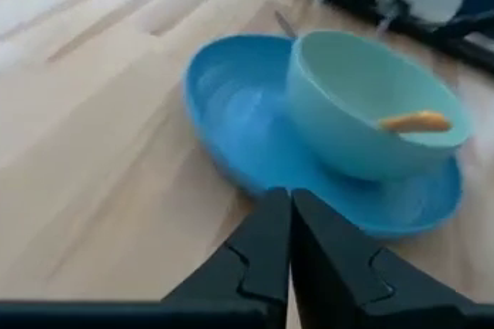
**I'd like to know the width of the bowl. Report lengths in millimeters.**
126

**Compute the norm of the vector from the bowl at column 357, row 84 to the plate at column 253, row 142. Report lengths in millimeters.**
116

**Camera distance of the bowl? Report lengths in millimeters.**
418

